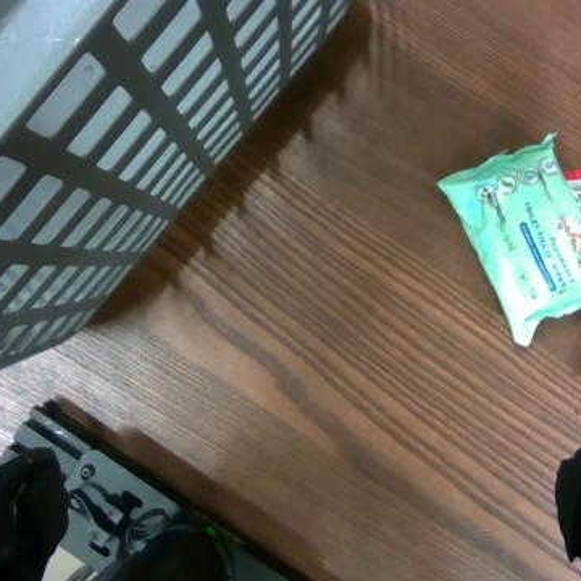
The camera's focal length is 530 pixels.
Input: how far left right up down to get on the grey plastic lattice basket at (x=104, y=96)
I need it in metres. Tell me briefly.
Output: 0.064m left and 0.056m up in the end effector's frame.
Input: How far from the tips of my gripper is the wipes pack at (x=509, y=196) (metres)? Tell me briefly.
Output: I'd put it at 0.297m.
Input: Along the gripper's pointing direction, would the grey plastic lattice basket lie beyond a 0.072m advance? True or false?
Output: True
